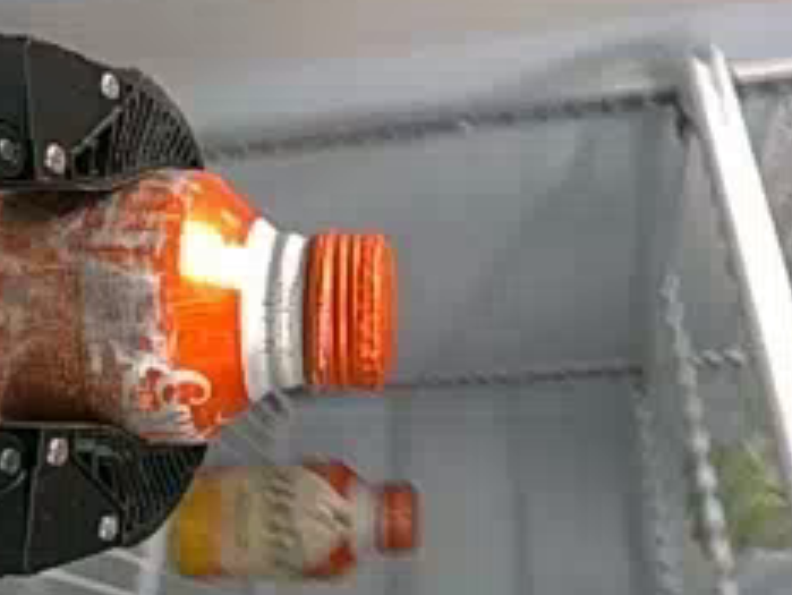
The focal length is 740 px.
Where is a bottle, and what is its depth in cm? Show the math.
Location: (273, 521)
Endpoints: (294, 467), (294, 579)
Span in pixels = 579 - 467 = 112 px
True span: about 5.6 cm
Distance from the camera = focal length * true span / span in pixels = 740 * 5.6 / 112 = 37.0 cm
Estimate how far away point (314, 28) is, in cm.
29.2
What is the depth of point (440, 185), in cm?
37.0
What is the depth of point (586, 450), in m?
0.559
